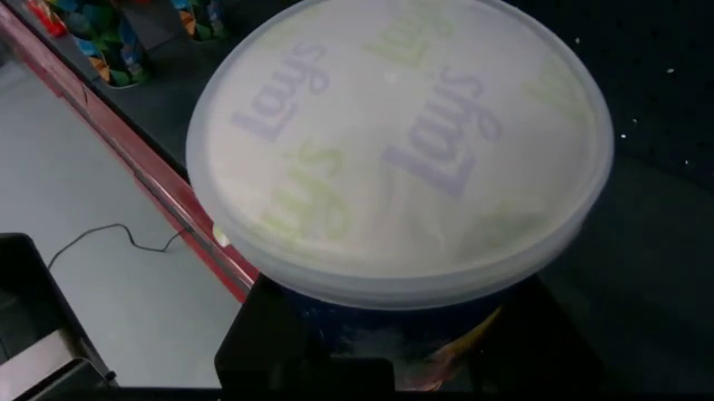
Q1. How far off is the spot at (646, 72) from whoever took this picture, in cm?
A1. 29.0 cm

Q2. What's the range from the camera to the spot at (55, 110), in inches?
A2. 76.9 in

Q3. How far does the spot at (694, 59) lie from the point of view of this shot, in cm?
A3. 26.4 cm

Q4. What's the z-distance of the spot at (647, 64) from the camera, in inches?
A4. 11.2 in

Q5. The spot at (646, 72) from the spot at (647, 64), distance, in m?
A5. 0.008 m

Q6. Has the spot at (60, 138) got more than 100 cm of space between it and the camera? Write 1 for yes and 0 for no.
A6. 1

